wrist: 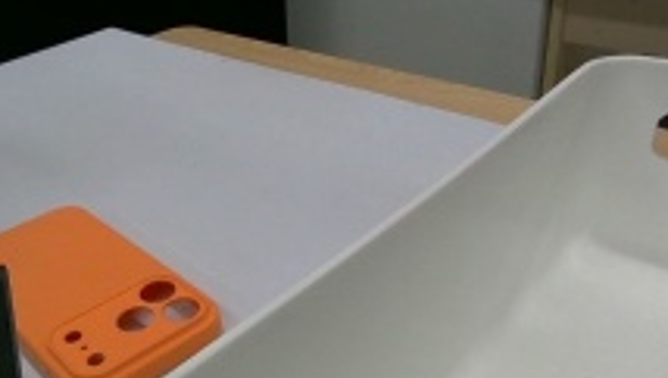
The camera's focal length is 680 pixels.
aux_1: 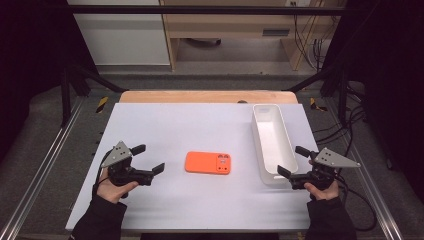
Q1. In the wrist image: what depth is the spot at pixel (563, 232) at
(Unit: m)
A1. 0.323 meters

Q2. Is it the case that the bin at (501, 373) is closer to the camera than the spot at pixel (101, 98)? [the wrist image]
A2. yep

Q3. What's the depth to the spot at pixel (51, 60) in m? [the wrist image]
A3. 0.661 meters

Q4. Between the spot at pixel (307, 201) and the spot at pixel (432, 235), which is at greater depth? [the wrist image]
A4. the spot at pixel (307, 201)

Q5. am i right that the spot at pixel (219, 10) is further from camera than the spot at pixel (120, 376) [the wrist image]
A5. yep

